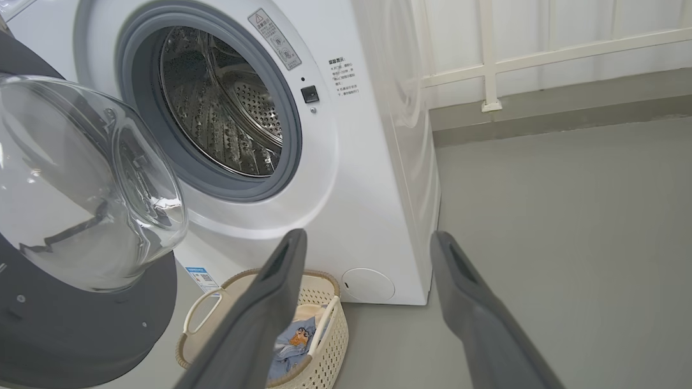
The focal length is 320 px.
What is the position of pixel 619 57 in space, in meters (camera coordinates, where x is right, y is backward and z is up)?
(0.955, -1.029, 0.480)

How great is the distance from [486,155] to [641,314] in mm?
644

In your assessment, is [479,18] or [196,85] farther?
[479,18]

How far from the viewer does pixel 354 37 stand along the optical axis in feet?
1.189

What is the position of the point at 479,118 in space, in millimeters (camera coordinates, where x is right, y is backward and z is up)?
(483, -1116, 272)

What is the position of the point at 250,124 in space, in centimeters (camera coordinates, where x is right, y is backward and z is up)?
(-23.4, -77.6, 17.0)

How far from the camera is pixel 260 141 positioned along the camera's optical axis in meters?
0.747

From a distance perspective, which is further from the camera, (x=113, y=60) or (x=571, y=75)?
(x=571, y=75)

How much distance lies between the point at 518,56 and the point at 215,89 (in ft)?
3.338

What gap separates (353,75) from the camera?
0.389 metres

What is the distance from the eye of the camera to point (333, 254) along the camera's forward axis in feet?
1.961

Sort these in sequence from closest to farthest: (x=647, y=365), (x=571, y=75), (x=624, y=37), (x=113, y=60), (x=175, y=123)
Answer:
(x=647, y=365), (x=113, y=60), (x=175, y=123), (x=624, y=37), (x=571, y=75)

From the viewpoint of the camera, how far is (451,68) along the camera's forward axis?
3.825ft

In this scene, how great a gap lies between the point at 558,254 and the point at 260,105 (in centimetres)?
75.4

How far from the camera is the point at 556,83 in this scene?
3.755 ft

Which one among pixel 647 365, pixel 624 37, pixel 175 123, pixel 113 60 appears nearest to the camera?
pixel 647 365

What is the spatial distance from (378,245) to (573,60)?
1.007 meters

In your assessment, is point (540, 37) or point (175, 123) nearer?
point (175, 123)

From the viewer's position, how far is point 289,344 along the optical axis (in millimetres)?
574

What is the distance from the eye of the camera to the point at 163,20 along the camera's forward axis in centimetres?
43.4

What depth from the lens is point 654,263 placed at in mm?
545

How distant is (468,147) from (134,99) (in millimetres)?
994

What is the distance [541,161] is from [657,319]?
1.822 ft
